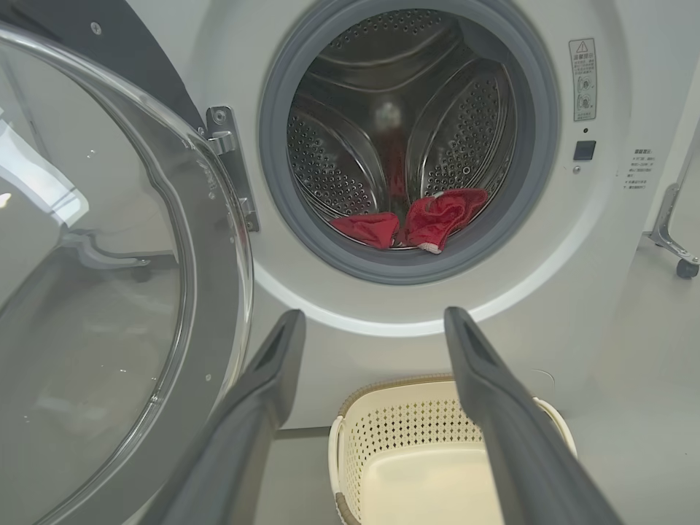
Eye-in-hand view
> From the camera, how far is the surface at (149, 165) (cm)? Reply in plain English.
Around 24.5 centimeters.
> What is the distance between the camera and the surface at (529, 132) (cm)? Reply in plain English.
About 36.4 centimeters.
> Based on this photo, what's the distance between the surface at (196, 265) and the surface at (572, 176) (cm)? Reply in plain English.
Looks like 38.6 centimeters.
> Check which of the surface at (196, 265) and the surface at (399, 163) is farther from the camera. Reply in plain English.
The surface at (399, 163), it's more distant.
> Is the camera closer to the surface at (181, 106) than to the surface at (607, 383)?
Yes
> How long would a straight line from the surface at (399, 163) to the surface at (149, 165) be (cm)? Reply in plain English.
It's about 52.7 centimeters.
